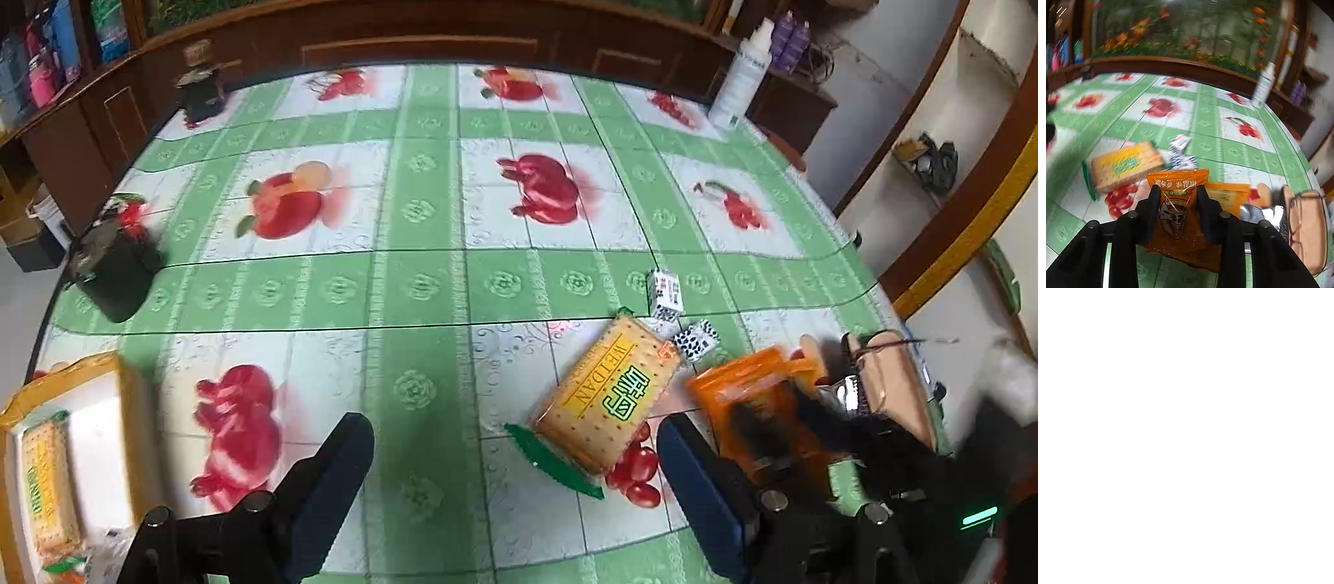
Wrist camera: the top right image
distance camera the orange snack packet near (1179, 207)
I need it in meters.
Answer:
About 0.105 m.
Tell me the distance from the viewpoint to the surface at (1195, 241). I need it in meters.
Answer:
It's 0.090 m away.
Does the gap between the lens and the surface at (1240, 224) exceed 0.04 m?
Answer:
yes
